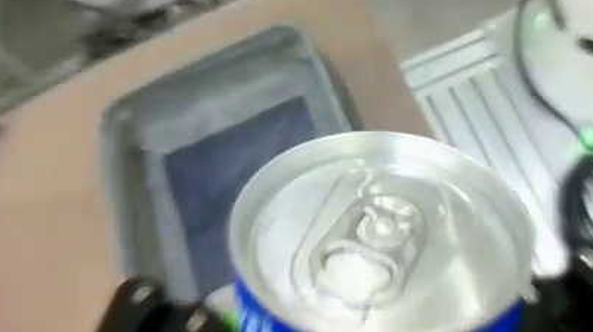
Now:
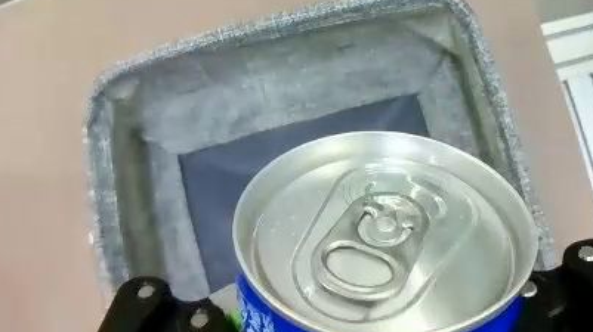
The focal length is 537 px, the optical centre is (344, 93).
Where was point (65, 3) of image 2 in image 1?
[91, 82]
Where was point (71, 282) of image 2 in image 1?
[99, 249]
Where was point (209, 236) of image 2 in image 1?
[182, 201]
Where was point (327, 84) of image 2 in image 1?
[246, 98]
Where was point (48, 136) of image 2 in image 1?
[84, 162]
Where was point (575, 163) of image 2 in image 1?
[417, 121]
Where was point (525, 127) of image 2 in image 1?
[378, 105]
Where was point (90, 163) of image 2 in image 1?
[104, 148]
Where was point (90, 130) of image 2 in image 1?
[104, 132]
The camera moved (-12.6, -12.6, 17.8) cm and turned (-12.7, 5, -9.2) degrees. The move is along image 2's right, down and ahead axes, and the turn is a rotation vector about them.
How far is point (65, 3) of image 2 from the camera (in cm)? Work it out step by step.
Match in image 1: (91, 82)
Lens distortion: too large to triangulate
Depth ≈ 38.0 cm
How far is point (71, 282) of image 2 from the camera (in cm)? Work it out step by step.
Match in image 1: (99, 249)
Lens distortion: too large to triangulate
Depth ≈ 32.4 cm
